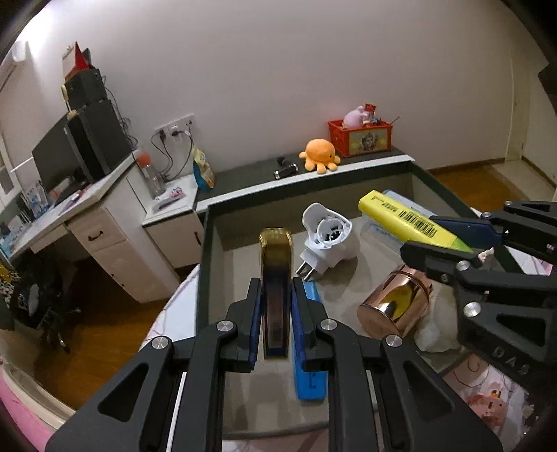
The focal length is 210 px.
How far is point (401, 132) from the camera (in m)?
1.214
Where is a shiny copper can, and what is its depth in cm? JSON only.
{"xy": [397, 306], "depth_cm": 12.1}
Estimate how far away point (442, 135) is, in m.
1.246
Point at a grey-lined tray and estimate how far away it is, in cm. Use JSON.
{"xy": [215, 244], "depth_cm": 23.2}
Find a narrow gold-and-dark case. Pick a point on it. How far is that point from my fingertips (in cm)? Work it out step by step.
Where the fingertips would meet: pixel (273, 284), depth ≈ 13.1 cm
Narrow gold-and-dark case: pixel (275, 264), depth ≈ 10.0 cm
Ahead = object depth - fingertip depth = 10.0 - 13.1 = -3.1 cm
Right of the fingertips ≈ 0.1 cm
Down from the fingertips ≈ -1.8 cm
Total distance = √(ahead² + right² + down²) = √((-3.1)² + 0.1² + (-1.8)²) = 3.6 cm
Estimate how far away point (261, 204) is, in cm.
25.1
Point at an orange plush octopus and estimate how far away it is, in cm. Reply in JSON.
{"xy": [320, 154], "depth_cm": 95.0}
